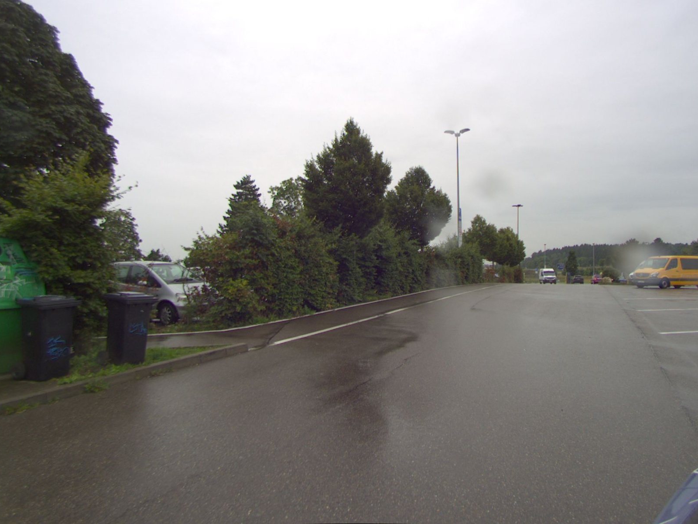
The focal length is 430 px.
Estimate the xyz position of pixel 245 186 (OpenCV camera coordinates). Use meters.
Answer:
(-13.69, -9.61, 57.60)

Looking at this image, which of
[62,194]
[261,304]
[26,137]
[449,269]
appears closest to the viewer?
[62,194]

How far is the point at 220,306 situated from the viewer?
972 centimetres

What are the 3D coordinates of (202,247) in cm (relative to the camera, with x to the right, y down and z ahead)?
(-325, -31, 972)

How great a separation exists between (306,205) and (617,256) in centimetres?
4749

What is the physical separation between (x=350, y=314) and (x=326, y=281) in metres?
1.69

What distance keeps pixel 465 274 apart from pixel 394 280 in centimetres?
1146

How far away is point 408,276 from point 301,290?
8.31 metres

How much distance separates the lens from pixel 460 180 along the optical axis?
99.8 ft

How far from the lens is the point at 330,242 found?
14084 millimetres

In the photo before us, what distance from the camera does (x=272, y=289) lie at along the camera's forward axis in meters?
10.9

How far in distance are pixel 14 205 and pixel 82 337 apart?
1822 mm

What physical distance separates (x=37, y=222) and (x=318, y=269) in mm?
7948

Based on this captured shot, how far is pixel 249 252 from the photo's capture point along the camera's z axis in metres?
11.0

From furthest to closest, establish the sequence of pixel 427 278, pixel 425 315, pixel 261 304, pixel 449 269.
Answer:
pixel 449 269
pixel 427 278
pixel 425 315
pixel 261 304

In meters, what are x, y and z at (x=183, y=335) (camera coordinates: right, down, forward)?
(-3.29, 1.40, 8.68)

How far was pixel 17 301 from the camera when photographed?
5.12 m

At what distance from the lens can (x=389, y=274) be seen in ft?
57.5

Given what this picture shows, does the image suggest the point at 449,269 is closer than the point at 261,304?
No

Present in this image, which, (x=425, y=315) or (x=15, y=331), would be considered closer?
(x=15, y=331)

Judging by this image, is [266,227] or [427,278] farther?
[427,278]

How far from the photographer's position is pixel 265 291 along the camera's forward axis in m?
11.2

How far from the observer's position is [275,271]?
11.0 m
